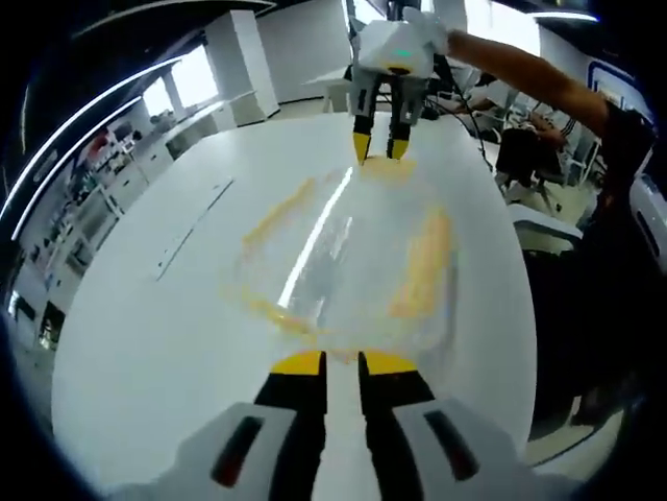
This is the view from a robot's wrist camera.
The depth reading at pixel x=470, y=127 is 1.230 meters.
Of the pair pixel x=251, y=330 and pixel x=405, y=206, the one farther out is pixel x=405, y=206.
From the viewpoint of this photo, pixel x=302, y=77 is 3.597 meters away.
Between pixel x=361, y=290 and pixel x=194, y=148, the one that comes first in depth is pixel x=361, y=290.
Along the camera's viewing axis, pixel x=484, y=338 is 0.177 meters out.
